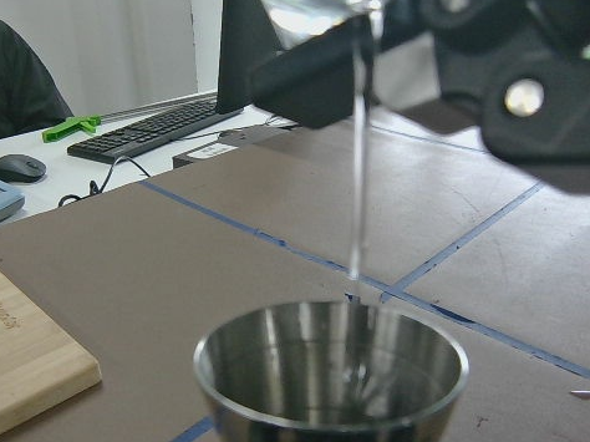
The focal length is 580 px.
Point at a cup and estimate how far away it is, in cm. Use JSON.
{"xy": [337, 430], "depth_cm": 15.4}
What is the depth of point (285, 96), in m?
0.111
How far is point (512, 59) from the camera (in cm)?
8.0
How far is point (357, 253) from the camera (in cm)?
57.5
